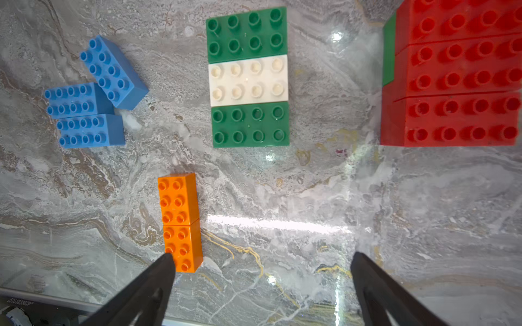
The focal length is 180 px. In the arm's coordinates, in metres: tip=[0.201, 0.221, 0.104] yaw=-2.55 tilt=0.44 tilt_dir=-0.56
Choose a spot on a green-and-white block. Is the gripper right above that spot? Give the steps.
Green-and-white block: pixel (248, 76)
Where the gripper would land: (279, 206)
Offset right in the picture ≈ -0.022 m
Offset up in the picture ≈ 0.107 m
Picture right, in the arm's axes = (cos(yaw), sin(yaw)) = (cos(-2.55), sin(-2.55)) = (-0.830, -0.558)
Picture up, in the arm's axes = (-sin(yaw), cos(yaw)) = (0.558, -0.830)
Move = offset right · picture right + offset up · picture up = -0.022 · (-0.830, -0.558) + 0.107 · (0.558, -0.830) = (0.078, -0.077) m
New position = tip + move = (0.201, 0.221) + (0.078, -0.077) = (0.279, 0.144) m
Distance to move = √(0.078² + (-0.077)²) = 0.110 m
Lined up (within 0.02 m)? 0.110 ≥ 0.02, so no
